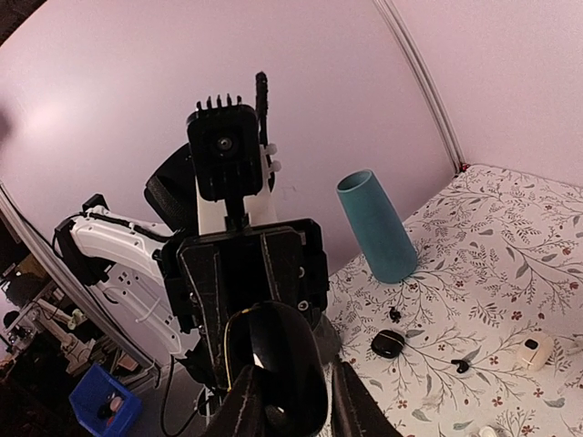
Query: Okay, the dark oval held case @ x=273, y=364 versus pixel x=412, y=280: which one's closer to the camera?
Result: dark oval held case @ x=273, y=364
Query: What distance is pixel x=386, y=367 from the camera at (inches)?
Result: 16.8
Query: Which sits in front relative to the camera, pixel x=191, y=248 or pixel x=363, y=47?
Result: pixel x=191, y=248
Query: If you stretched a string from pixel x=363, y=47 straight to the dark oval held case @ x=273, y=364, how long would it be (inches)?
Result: 29.5
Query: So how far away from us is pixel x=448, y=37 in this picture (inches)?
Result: 21.6
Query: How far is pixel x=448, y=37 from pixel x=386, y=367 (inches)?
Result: 26.3
